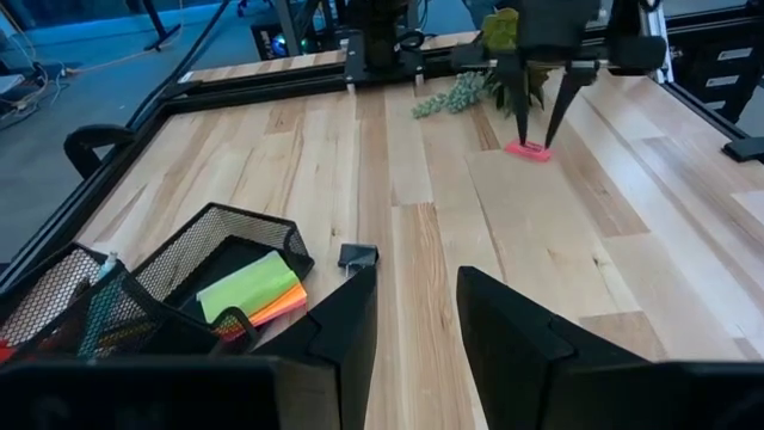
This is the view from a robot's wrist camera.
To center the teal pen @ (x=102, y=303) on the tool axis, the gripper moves 18 centimetres left and 7 centimetres down.
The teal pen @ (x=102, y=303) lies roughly 23 centimetres from the fingertips.
